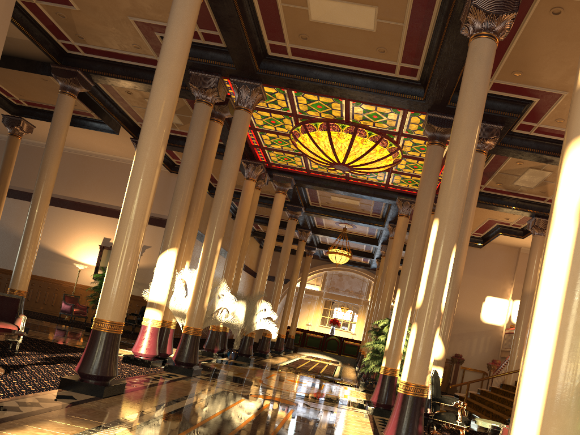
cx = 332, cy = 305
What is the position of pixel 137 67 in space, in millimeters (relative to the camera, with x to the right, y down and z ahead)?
(-4223, -5166, 10708)

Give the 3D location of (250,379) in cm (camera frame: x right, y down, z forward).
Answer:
(-171, 164, 1093)

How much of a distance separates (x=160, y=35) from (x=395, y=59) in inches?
176

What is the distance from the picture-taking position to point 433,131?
963cm

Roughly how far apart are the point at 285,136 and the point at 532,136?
602 cm

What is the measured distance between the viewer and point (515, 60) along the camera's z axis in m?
7.93

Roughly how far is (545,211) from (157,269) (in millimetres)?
10747

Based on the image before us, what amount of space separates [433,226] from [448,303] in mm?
3498

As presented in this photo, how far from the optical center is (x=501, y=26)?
6214 mm

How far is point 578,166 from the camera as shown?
2.01 meters

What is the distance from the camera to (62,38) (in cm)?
1020

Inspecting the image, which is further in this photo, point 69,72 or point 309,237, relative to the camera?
point 309,237

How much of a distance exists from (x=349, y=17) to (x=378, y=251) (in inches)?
678

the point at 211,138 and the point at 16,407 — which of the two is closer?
the point at 16,407

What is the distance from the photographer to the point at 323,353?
1077 inches

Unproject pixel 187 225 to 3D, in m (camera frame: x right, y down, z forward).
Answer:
(-3.05, -1.70, 10.54)

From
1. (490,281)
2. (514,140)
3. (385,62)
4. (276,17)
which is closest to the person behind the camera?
(276,17)

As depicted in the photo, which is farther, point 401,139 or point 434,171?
point 401,139

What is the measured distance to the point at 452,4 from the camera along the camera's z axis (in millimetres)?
6615

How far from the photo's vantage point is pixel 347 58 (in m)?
8.84

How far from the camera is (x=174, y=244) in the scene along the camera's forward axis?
31.9ft

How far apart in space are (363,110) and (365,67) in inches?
65.5

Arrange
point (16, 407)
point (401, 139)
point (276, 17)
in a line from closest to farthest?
point (16, 407)
point (276, 17)
point (401, 139)
